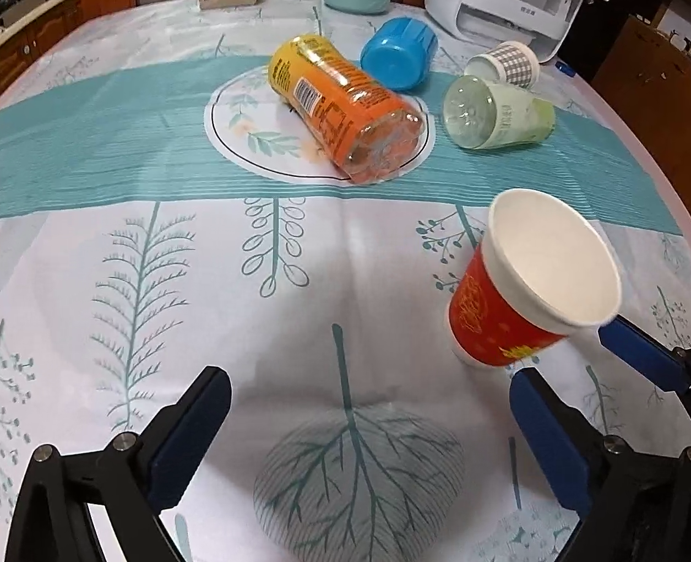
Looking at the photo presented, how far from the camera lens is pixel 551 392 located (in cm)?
8.6

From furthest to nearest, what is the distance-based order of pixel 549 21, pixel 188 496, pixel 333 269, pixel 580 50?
pixel 580 50 → pixel 549 21 → pixel 333 269 → pixel 188 496

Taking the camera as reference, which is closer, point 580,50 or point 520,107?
point 520,107

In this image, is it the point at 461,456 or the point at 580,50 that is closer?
the point at 461,456

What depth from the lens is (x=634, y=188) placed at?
1.045 feet

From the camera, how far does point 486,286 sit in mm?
129

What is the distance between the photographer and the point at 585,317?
0.105 meters

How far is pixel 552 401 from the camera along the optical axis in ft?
0.266

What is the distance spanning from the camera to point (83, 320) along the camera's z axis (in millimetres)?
149

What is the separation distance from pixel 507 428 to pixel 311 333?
0.383ft

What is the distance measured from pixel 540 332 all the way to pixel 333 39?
0.421m

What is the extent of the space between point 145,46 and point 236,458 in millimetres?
491

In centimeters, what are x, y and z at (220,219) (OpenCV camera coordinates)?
(-7.7, -3.7, 19.6)

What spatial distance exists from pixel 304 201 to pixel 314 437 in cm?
14.0

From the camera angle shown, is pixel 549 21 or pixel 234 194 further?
pixel 549 21

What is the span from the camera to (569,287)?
117mm

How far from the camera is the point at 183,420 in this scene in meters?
0.082

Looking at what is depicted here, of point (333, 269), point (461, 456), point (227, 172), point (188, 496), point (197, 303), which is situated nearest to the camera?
point (188, 496)

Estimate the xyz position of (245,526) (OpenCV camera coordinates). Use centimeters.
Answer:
(-4.6, 10.9, 11.7)

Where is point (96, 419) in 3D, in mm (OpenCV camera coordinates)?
(-127, 69, 126)

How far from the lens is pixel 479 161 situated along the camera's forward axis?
26.5cm

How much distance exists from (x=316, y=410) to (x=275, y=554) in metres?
0.075

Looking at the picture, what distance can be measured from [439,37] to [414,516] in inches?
23.88
